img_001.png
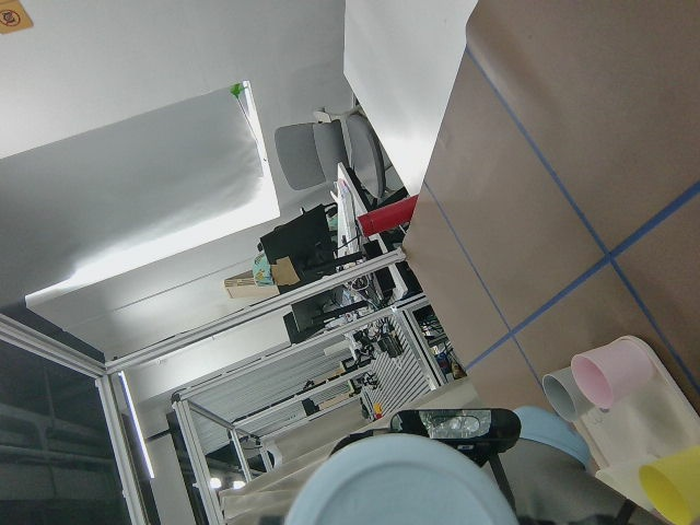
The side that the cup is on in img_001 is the right.
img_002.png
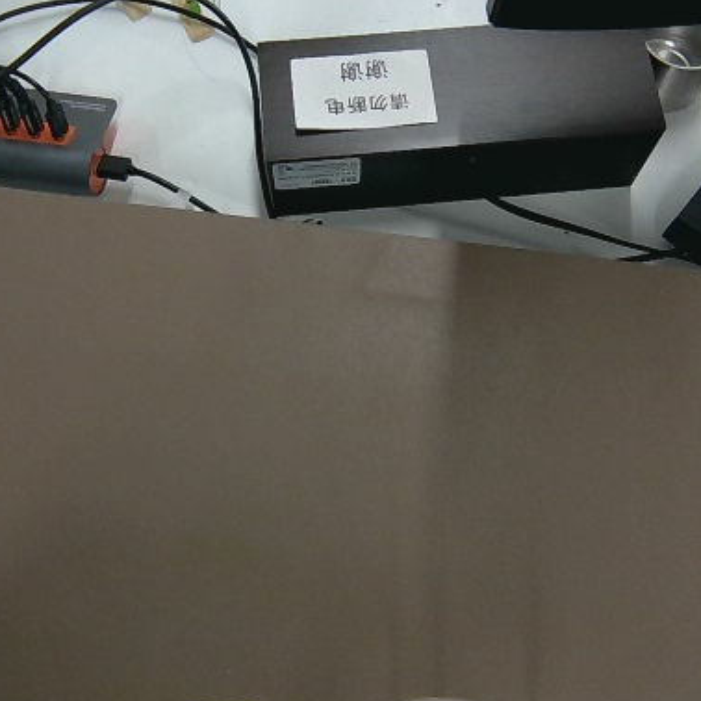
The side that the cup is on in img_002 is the right.
